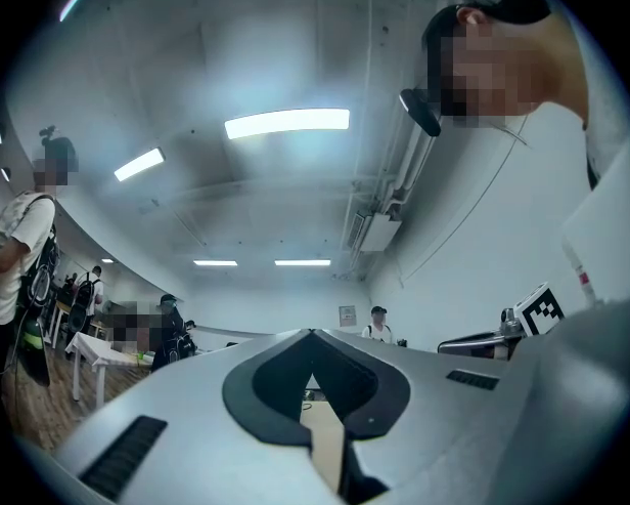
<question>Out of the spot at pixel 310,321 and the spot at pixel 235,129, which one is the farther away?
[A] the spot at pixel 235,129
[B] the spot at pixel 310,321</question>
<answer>B</answer>
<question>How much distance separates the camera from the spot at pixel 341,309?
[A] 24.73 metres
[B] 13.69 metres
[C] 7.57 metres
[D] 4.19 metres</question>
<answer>D</answer>
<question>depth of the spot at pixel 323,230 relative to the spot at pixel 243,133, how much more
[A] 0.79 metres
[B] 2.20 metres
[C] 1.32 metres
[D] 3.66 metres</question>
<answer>B</answer>
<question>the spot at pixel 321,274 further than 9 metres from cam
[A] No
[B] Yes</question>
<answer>A</answer>
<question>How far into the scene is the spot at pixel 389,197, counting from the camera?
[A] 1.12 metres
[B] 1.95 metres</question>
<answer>B</answer>
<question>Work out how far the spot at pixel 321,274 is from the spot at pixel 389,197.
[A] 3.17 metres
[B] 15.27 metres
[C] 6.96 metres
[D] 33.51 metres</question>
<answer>A</answer>
